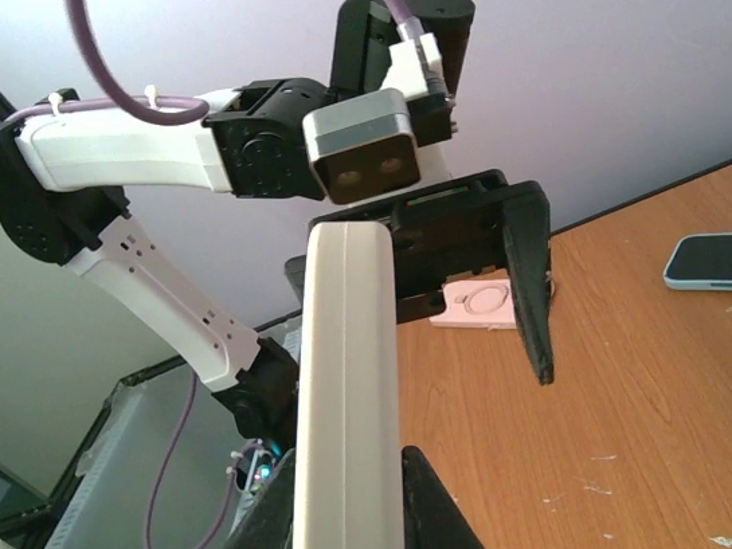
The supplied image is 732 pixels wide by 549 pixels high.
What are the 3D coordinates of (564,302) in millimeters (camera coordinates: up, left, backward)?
(-32, -225, -605)

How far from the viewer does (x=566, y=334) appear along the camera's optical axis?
56.8 centimetres

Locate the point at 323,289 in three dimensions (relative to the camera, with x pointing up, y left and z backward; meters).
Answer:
(-0.002, 0.006, -0.072)

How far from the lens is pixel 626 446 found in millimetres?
438

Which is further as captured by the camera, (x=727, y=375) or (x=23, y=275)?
(x=23, y=275)

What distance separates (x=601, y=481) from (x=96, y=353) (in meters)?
1.031

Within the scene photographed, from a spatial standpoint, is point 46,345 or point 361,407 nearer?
point 361,407

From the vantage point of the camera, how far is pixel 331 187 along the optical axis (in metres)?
0.225

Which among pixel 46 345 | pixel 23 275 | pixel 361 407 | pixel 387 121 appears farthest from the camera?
pixel 46 345

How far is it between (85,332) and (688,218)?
1.078 m

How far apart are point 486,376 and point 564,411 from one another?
0.330ft

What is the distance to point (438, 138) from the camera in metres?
0.222

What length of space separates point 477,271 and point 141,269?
332 millimetres

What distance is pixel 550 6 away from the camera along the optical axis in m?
0.630

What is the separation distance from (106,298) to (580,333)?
0.876 meters

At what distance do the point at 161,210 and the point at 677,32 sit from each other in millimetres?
732

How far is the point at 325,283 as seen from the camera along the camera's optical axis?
0.072 meters

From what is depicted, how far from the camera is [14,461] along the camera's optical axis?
1.363 metres

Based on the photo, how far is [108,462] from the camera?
33.24 inches

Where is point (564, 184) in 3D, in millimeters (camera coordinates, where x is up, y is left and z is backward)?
(126, -279, -753)

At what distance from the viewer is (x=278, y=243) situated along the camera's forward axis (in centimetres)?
83.6

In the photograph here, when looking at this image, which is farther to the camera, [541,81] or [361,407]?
[541,81]

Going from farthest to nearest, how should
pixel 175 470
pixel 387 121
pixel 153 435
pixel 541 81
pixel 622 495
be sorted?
pixel 153 435
pixel 175 470
pixel 541 81
pixel 622 495
pixel 387 121
